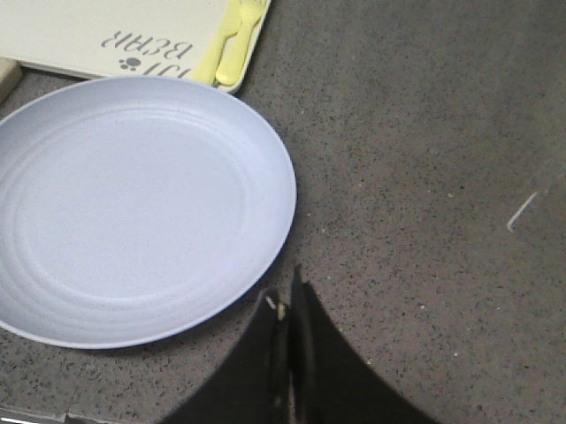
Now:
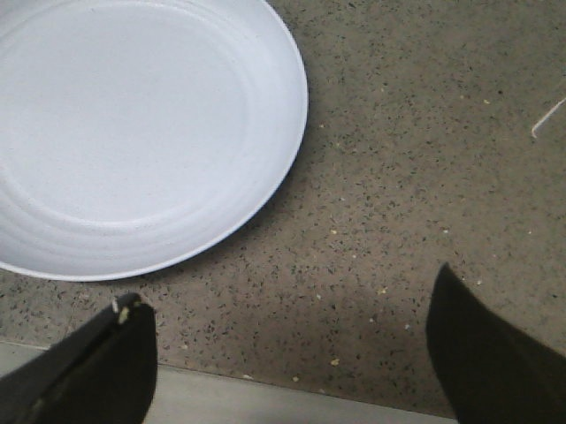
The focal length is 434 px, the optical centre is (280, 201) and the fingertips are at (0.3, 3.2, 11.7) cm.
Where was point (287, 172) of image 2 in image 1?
[279, 251]
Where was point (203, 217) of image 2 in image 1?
[204, 293]
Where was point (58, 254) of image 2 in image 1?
[71, 327]
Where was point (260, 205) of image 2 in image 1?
[255, 280]
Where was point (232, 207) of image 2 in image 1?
[229, 283]
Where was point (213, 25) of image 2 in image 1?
[217, 134]
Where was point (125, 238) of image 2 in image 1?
[132, 312]
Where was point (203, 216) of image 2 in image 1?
[204, 292]
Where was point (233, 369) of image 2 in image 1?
out of view
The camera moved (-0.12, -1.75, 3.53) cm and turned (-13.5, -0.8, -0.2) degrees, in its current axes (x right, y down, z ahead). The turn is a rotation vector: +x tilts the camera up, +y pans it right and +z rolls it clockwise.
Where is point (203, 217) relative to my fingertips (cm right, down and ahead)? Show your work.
Same point in image 1: (204, 293)
Lens distortion: small
Without the rotation = (204, 293) rotated by (13.5, 0.8, 0.2) degrees = (212, 189)
Parallax in y = 189 − 217 = -28 px
Pixels from centre = 189 − 201 = -12 px
Depth = (focal length × move down − pixels from centre × move ahead) / parallax = (434 × (-1.75) − (-12) × 3.53) / (-28) = (-759.5 − (-42.36)) / (-28) = -717.14 / (-28) = 25.6 cm
Right of the camera = (x − centre x) × depth / focal length = (203 − 280) × 25.6 / 434 = -4.5 cm
Down from the camera = (y − centre y) × depth / focal length = (217 − 201) × 25.6 / 434 = 0.9 cm
From the fingertips = (right, down, depth) − fingertips = (-4.5, 0.9, 25.6) − (0.3, 3.2, 11.7) = (-4.8, -2.3, 13.9) cm
Is that point where the fingertips would close? no
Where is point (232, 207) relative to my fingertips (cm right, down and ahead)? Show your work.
Same point in image 1: (229, 283)
Lens distortion: small
Without the rotation = (229, 283) rotated by (13.5, 0.8, 0.2) degrees = (236, 180)
Parallax in y = 180 − 207 = -27 px
Pixels from centre = 180 − 201 = -21 px
Depth = (focal length × move down − pixels from centre × move ahead) / parallax = (434 × (-1.75) − (-21) × 3.53) / (-27) = (-759.5 − (-74.13)) / (-27) = -685.37 / (-27) = 25.4 cm
Right of the camera = (x − centre x) × depth / focal length = (232 − 280) × 25.4 / 434 = -2.8 cm
Down from the camera = (y − centre y) × depth / focal length = (207 − 201) × 25.4 / 434 = 0.4 cm
From the fingertips = (right, down, depth) − fingertips = (-2.8, 0.4, 25.4) − (0.3, 3.2, 11.7) = (-3.1, -2.8, 13.7) cm
Is that point where the fingertips would close? no
